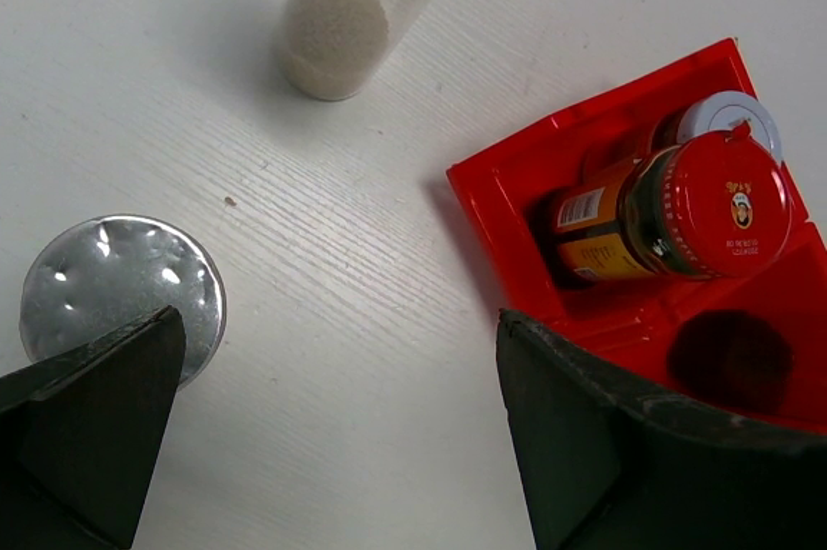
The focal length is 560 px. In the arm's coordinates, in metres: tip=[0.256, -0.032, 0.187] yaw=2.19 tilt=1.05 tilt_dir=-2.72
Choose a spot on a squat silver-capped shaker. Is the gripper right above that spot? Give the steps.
Squat silver-capped shaker: at (122, 295)
Going straight down, the gripper lands at: (252, 326)
Offset right in the picture ≈ -0.056 m
Offset up in the picture ≈ 0.008 m
Picture right, in the arm's axes = (cos(yaw), sin(yaw)) = (cos(2.19), sin(2.19)) = (-0.580, 0.814)
Picture up, in the arm's axes = (-sin(yaw), cos(yaw)) = (-0.814, -0.580)
Move = offset right × picture right + offset up × picture up = -0.056 × (-0.580, 0.814) + 0.008 × (-0.814, -0.580) = (0.026, -0.050) m
Target = tip + move = (0.256, -0.032) + (0.026, -0.050) = (0.282, -0.082) m
Distance to move = √(0.026² + (-0.050)²) = 0.056 m
Lined up (within 0.02 m)? 0.056 ≥ 0.02, so no
